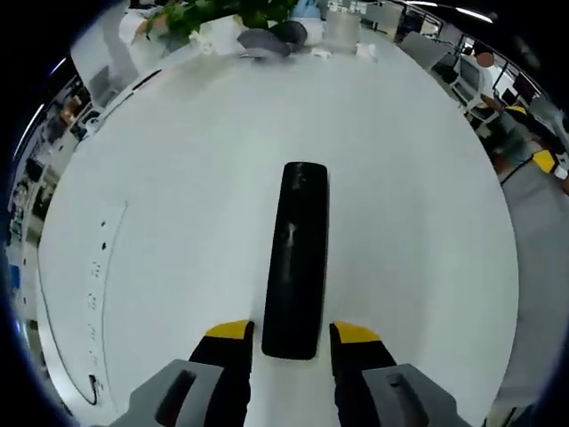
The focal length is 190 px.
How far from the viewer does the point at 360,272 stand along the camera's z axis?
134 mm

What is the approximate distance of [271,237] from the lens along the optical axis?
144mm

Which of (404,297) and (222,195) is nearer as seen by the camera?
(404,297)

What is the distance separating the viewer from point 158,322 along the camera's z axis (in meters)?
0.117

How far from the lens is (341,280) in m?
0.133

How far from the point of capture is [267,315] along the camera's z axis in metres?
0.116

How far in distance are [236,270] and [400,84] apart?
0.431m

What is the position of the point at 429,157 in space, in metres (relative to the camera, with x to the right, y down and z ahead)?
(0.169, -0.089, 0.177)

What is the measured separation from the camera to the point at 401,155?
17.5cm

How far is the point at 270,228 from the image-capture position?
146 mm

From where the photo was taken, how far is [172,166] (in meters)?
0.170

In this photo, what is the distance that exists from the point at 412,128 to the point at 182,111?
0.339 m

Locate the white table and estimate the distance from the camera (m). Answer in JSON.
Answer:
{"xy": [178, 178], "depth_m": 0.164}

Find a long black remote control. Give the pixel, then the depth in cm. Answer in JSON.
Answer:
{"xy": [295, 253], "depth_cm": 12.5}

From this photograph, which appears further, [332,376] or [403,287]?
[403,287]

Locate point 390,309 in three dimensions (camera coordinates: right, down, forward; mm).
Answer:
(75, 62, 124)

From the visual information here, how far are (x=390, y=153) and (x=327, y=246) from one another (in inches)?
5.16

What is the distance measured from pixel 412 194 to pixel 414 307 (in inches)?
4.22

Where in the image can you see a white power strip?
(96, 276)

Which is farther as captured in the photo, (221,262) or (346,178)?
(346,178)
